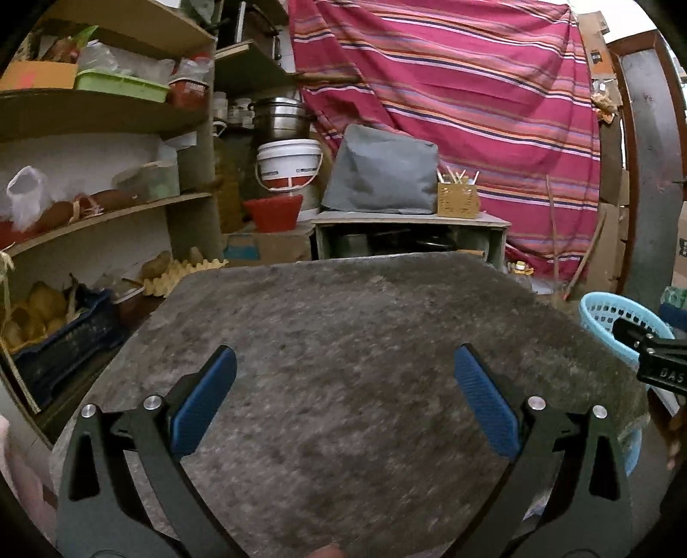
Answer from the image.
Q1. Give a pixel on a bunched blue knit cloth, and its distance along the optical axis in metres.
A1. Not in the image

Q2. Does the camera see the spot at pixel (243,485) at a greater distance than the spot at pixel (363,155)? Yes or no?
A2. No

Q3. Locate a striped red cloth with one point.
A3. (451,107)

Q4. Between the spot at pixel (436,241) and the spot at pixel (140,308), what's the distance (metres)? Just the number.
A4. 1.049

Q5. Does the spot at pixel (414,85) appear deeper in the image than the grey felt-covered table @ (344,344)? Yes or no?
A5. Yes

